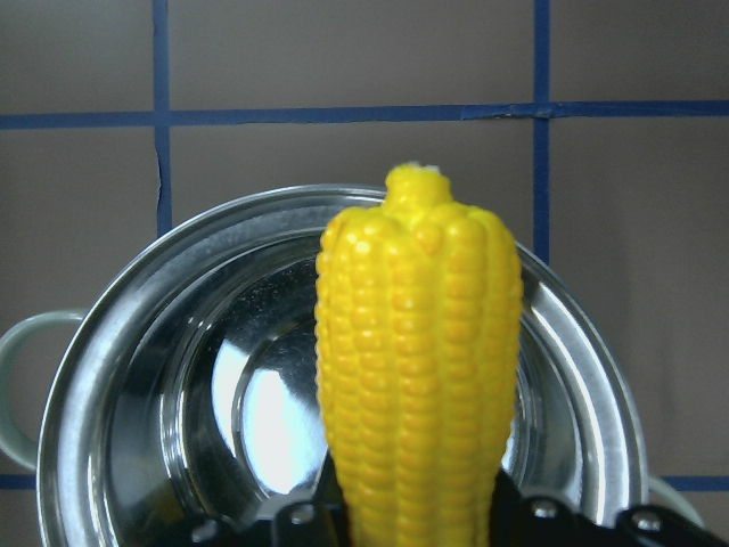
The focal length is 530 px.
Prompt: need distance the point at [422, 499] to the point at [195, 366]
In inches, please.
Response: 7 inches

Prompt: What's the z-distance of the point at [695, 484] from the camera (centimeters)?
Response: 34 centimeters

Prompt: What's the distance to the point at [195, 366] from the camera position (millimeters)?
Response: 279 millimeters

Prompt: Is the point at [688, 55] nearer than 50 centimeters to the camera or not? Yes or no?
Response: yes

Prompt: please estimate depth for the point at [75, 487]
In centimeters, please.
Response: 22 centimeters

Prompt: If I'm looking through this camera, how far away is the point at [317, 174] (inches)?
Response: 13 inches

